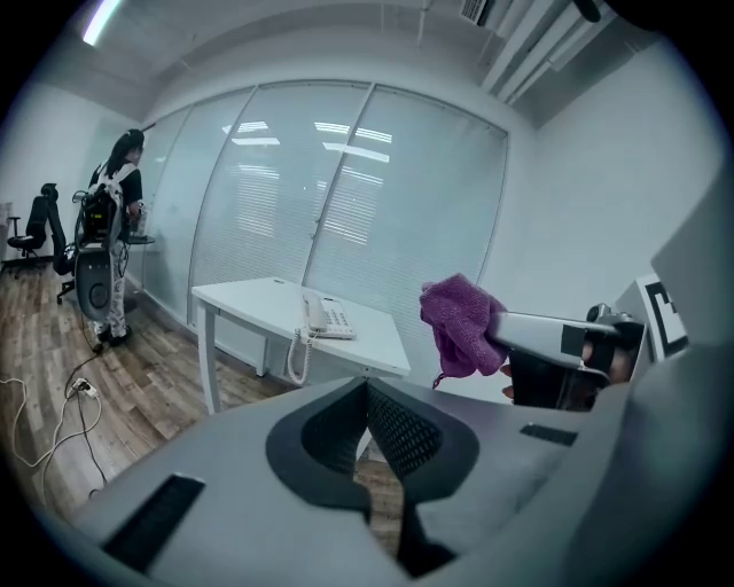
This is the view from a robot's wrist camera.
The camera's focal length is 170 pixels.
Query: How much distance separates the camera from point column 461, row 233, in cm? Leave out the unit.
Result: 98.8
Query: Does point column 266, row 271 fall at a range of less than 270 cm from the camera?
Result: Yep
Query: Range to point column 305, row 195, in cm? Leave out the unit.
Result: 99.6
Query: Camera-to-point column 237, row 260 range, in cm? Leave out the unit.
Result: 108.5
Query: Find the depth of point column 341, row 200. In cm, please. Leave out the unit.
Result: 100.3
